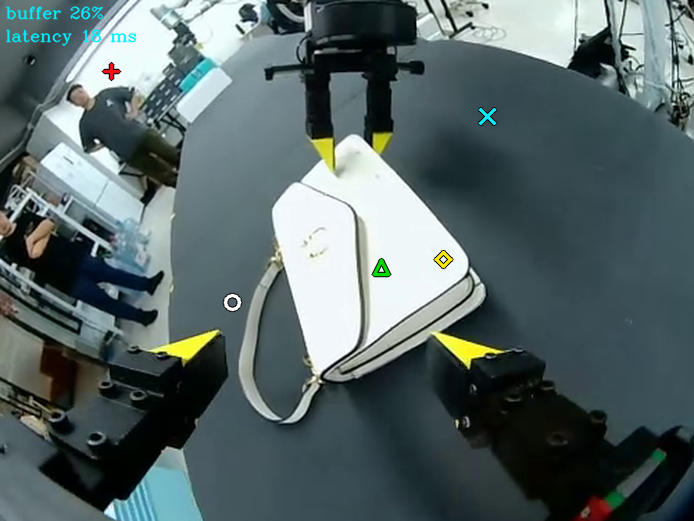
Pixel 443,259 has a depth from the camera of 17.9 cm.
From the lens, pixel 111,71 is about 297.0 cm away.
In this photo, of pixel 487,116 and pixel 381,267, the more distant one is pixel 487,116.
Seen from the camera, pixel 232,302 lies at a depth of 37.0 cm.
